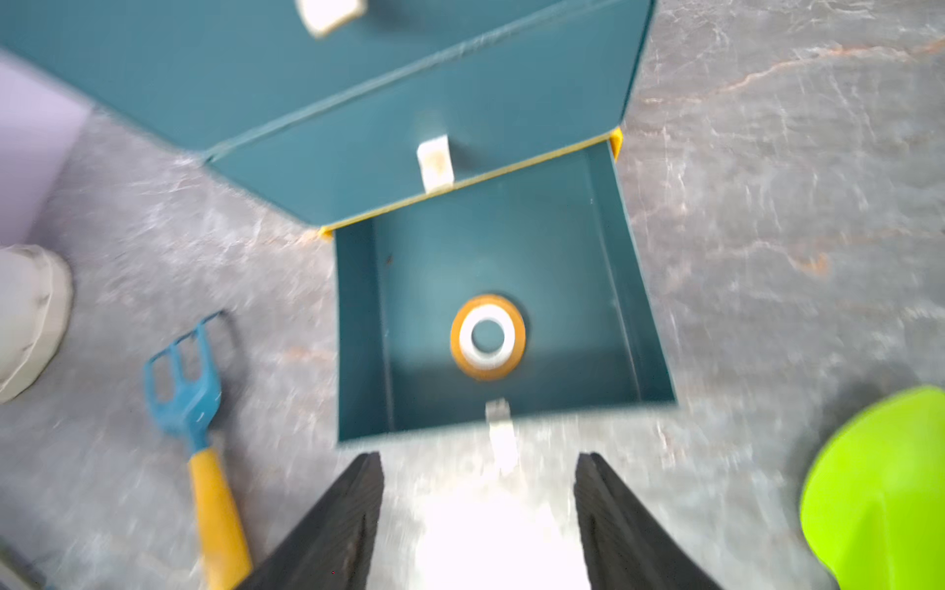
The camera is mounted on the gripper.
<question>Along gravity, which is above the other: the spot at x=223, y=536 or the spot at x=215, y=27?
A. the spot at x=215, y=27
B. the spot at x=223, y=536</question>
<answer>A</answer>
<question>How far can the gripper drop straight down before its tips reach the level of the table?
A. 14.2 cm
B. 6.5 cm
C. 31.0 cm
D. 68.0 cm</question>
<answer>A</answer>
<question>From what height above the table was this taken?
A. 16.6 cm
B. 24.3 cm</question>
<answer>B</answer>
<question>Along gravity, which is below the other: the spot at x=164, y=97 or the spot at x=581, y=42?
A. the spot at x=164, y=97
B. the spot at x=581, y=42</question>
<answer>B</answer>
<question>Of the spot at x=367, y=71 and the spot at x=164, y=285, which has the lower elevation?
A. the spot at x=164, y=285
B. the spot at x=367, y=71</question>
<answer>A</answer>
